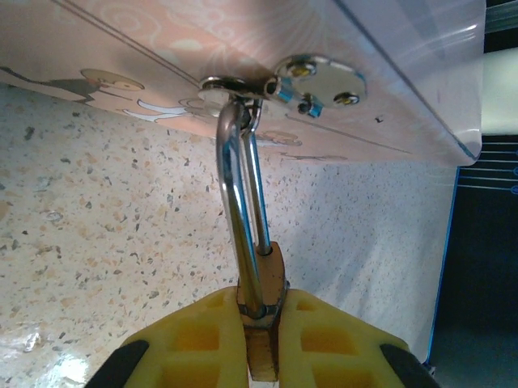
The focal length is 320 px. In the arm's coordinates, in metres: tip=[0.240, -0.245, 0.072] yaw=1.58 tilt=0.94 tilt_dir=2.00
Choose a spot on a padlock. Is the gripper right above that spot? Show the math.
Padlock: at (272, 260)
Where the gripper would land: (151, 263)
Offset right in the picture ≈ 0.001 m
Offset up in the picture ≈ 0.015 m
Picture right, in the arm's axes = (cos(yaw), sin(yaw)) = (cos(1.58), sin(1.58)) = (-0.009, 1.000)
Picture up, in the arm's axes = (-sin(yaw), cos(yaw)) = (-1.000, -0.009)
Move = offset right × picture right + offset up × picture up = 0.001 × (-0.009, 1.000) + 0.015 × (-1.000, -0.009) = (-0.015, 0.001) m
Target = tip + move = (0.240, -0.245) + (-0.015, 0.001) = (0.225, -0.244) m
Length of the move = √((-0.015)² + 0.001²) = 0.015 m
Lined up (within 0.02 m)? 0.015 < 0.02, so yes
